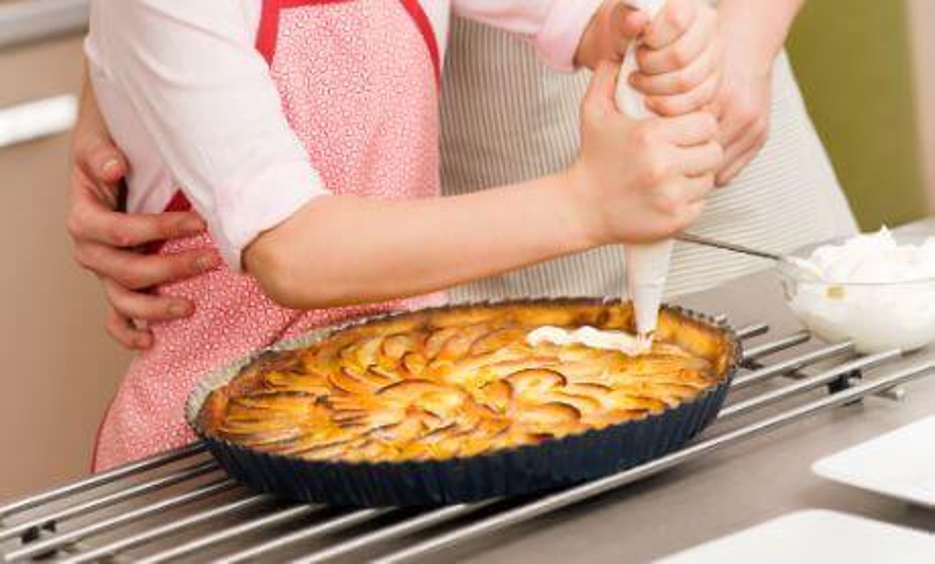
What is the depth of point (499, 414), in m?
1.223
